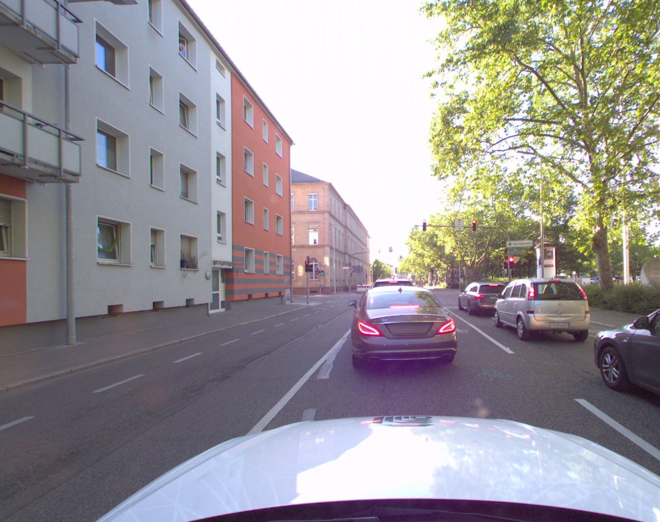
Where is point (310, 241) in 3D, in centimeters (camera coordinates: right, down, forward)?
(-197, -232, 4648)

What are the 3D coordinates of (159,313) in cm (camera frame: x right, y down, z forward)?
(-590, 189, 1432)

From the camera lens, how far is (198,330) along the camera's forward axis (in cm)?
1304

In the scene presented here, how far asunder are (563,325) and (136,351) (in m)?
10.2

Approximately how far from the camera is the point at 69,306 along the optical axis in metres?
10.4

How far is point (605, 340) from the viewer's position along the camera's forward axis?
4.50 m

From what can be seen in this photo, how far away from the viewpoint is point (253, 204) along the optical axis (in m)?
22.3

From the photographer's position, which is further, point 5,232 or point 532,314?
point 5,232

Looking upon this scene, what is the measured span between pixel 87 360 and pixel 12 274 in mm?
2657

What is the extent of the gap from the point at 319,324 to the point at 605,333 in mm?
10293

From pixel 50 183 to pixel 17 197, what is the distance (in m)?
0.66

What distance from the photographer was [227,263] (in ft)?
59.5

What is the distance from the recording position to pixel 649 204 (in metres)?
14.5

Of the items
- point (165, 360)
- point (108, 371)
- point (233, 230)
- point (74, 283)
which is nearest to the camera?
point (108, 371)

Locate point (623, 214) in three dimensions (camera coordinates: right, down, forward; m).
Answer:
(16.03, -2.55, 17.32)

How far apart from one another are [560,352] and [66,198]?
492 inches

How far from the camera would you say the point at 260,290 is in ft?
74.9

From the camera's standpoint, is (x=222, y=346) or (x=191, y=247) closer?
(x=222, y=346)

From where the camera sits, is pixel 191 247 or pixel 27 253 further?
pixel 191 247

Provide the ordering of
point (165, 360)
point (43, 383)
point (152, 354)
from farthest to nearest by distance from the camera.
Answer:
point (152, 354)
point (165, 360)
point (43, 383)

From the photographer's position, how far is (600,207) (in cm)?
1436

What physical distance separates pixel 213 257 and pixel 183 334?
21.0 feet

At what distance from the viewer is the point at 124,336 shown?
11859mm
